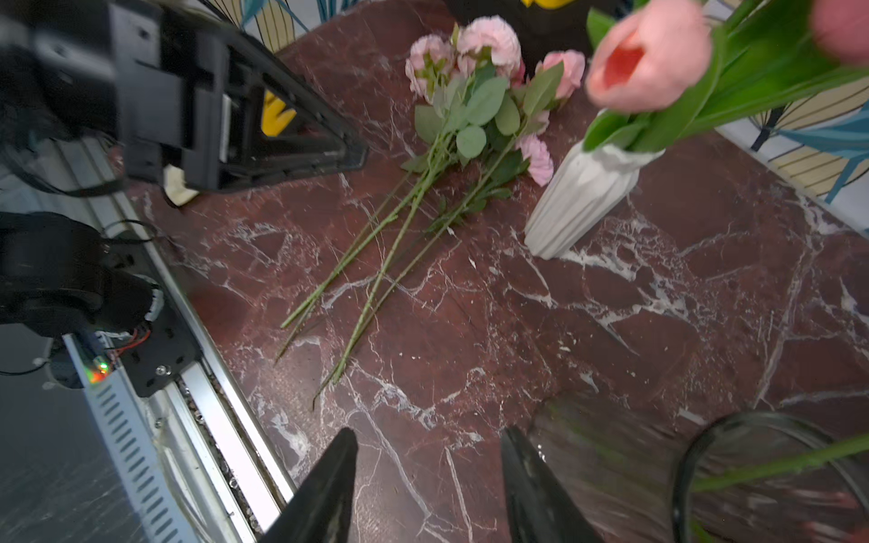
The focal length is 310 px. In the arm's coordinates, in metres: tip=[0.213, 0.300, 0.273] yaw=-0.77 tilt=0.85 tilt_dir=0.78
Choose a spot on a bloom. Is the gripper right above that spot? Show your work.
Bloom: at (653, 55)
Where the gripper would land: (423, 411)
Gap right in the picture ~ 0.070 m
Gap up in the picture ~ 0.106 m
Picture right, in the arm's axes = (cos(yaw), sin(yaw)) = (cos(-0.77), sin(-0.77)) = (0.718, -0.696)
Picture up, in the arm's axes = (-sin(yaw), cos(yaw)) = (0.696, 0.718)
Move = gap right * picture right + gap up * picture up = 0.070 * (0.718, -0.696) + 0.106 * (0.696, 0.718) = (0.124, 0.027) m
New position = tip + move = (0.213, 0.300) + (0.124, 0.027) = (0.337, 0.327) m
Length of the move = sqrt(0.124**2 + 0.027**2) = 0.127 m
Lined up (within 0.02 m)? 0.127 >= 0.02, so no
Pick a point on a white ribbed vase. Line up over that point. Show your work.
White ribbed vase: at (595, 178)
Where the gripper would land: (423, 411)
Gap right in the picture ~ 0.137 m
Gap up in the picture ~ 0.169 m
Picture right, in the arm's axes = (cos(yaw), sin(yaw)) = (cos(-0.77), sin(-0.77)) = (0.718, -0.696)
Picture up, in the arm's axes = (-sin(yaw), cos(yaw)) = (0.696, 0.718)
Move = gap right * picture right + gap up * picture up = 0.137 * (0.718, -0.696) + 0.169 * (0.696, 0.718) = (0.216, 0.026) m
New position = tip + move = (0.213, 0.300) + (0.216, 0.026) = (0.429, 0.326) m
Length of the move = sqrt(0.216**2 + 0.026**2) = 0.218 m
Already lined up (within 0.02 m)? 0.218 >= 0.02, so no
